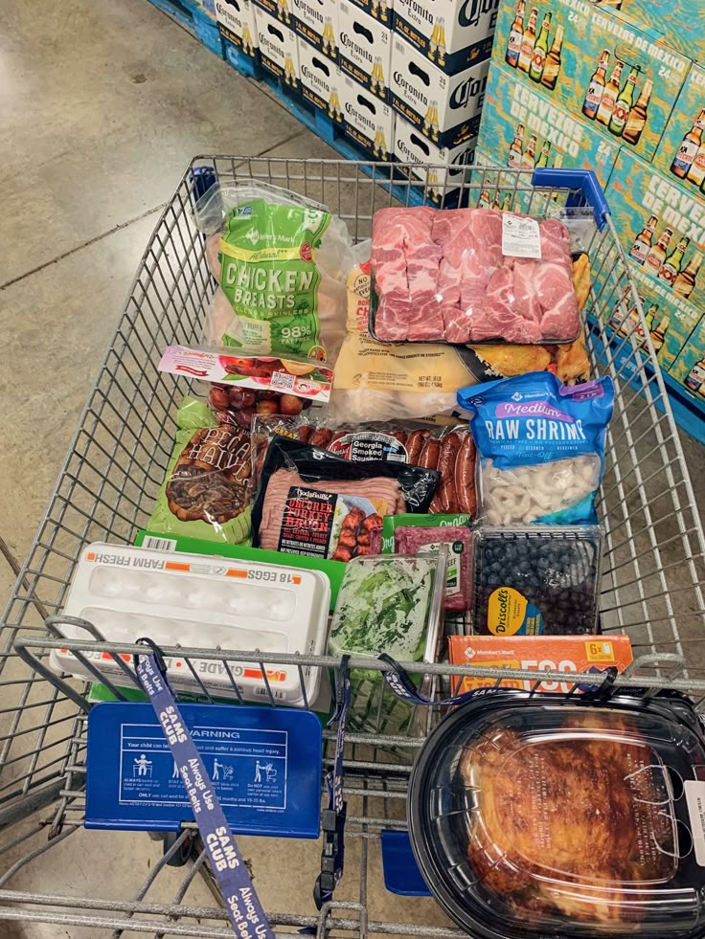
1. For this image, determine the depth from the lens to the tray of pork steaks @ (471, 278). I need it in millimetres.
1481
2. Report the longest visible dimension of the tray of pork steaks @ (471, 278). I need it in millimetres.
308
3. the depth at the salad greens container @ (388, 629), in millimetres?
1156
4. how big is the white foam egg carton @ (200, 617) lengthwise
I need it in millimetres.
304
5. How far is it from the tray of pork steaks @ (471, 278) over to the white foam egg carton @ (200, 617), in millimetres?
684
